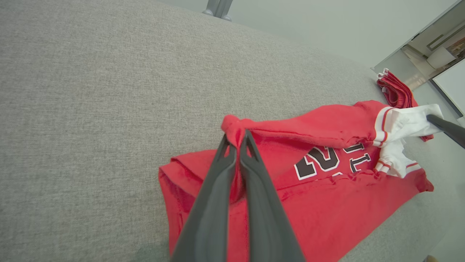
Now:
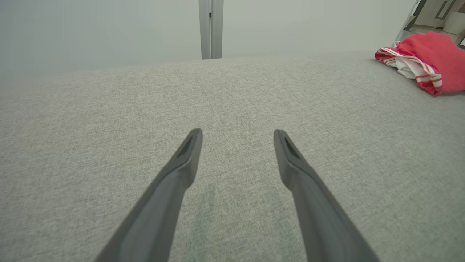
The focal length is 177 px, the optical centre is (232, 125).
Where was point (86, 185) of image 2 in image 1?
[104, 137]
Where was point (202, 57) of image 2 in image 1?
[209, 4]
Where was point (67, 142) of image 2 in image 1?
[78, 84]
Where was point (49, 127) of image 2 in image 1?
[54, 59]
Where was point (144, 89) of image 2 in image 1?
[157, 42]
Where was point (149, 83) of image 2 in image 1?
[162, 35]
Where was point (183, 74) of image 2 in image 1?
[197, 35]
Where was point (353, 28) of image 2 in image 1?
[359, 32]
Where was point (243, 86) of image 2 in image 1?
[252, 71]
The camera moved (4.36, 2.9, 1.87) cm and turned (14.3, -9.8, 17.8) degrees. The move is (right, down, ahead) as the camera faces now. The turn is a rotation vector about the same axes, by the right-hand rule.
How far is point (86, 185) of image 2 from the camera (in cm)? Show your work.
In image 1: (104, 137)
Lens distortion: too large to triangulate
Depth ≈ 13.0 cm
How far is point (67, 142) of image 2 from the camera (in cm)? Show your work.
In image 1: (78, 84)
Lens distortion: too large to triangulate
Depth ≈ 15.8 cm
